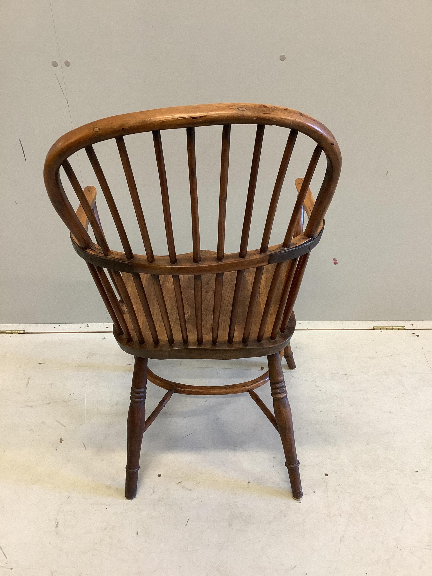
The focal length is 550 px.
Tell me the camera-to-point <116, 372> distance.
1.71m
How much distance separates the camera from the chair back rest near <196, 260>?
1.00m
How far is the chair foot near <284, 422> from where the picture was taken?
1.28m
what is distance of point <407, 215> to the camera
1.65m
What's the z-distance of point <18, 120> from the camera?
1.47m
